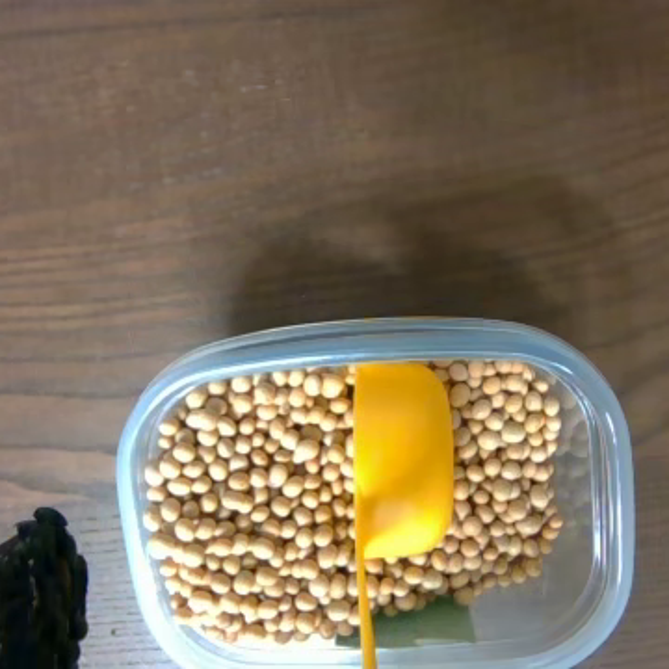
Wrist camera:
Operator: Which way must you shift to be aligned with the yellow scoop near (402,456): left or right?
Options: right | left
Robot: right
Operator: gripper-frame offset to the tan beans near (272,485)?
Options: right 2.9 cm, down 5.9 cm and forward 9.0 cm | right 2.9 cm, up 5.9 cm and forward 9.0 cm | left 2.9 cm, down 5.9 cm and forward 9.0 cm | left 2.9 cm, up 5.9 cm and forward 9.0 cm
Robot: left 2.9 cm, down 5.9 cm and forward 9.0 cm
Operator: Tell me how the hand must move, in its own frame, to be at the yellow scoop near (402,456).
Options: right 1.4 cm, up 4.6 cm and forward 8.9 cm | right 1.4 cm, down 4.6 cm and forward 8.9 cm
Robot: right 1.4 cm, down 4.6 cm and forward 8.9 cm
